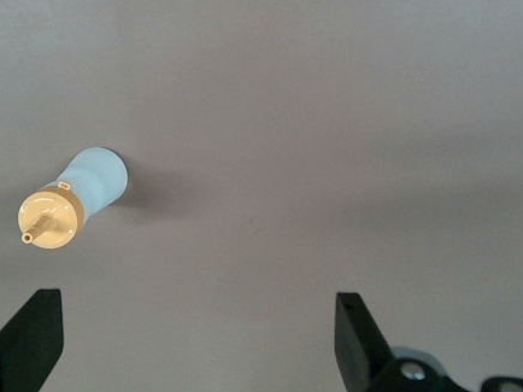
fingertip approach offset of the bottle: 24 cm
the bottle left/right from fingers: 14 cm to the left
